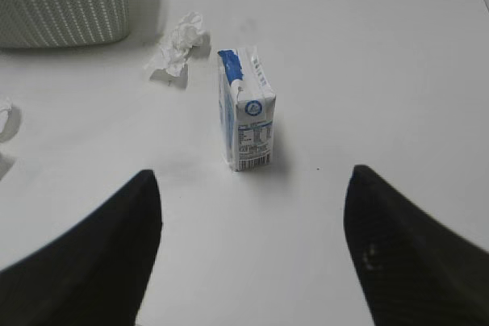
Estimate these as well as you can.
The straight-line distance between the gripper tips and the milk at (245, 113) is 19.9 centimeters.
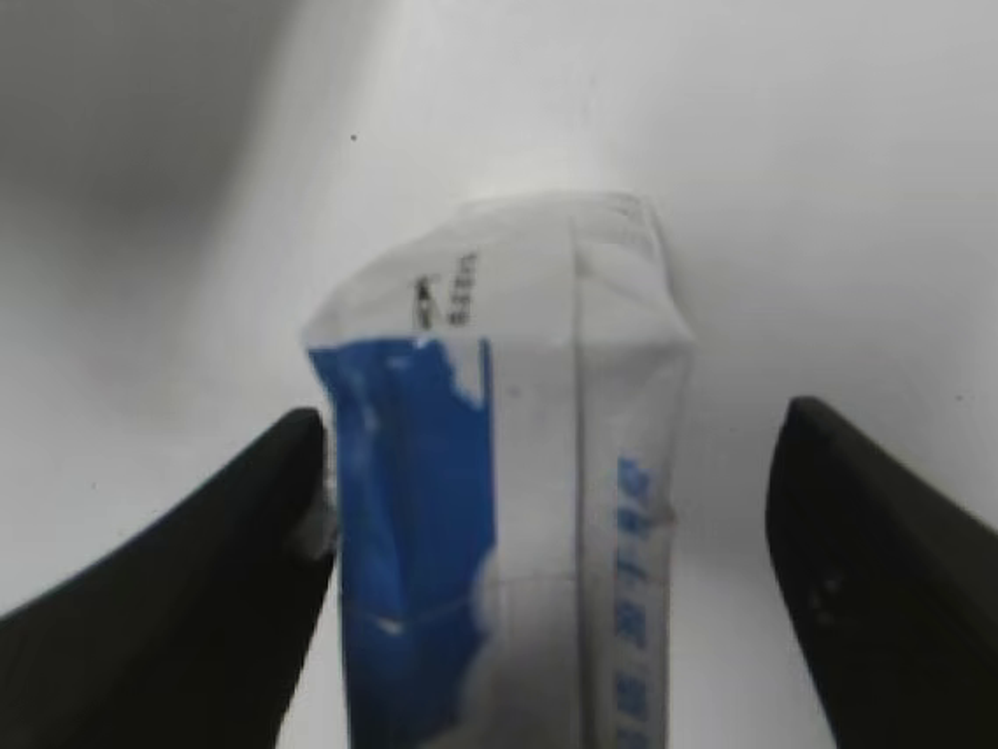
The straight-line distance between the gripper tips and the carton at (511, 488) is 3.8 centimeters.
